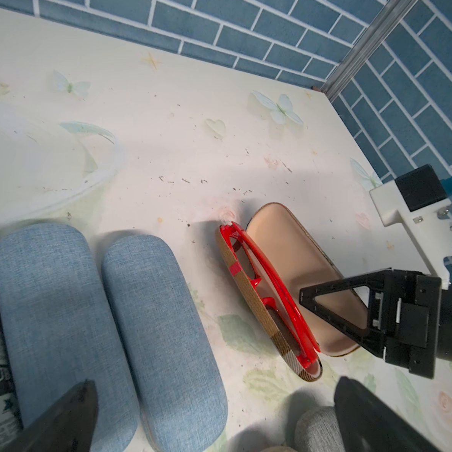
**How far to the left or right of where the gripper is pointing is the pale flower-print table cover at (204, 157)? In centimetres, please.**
1.5 cm to the left

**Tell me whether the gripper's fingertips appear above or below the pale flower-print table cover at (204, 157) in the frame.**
below

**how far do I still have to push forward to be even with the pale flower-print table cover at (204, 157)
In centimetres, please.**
around 29.1 cm

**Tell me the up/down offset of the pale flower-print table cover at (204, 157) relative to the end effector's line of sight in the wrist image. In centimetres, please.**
2.2 cm up

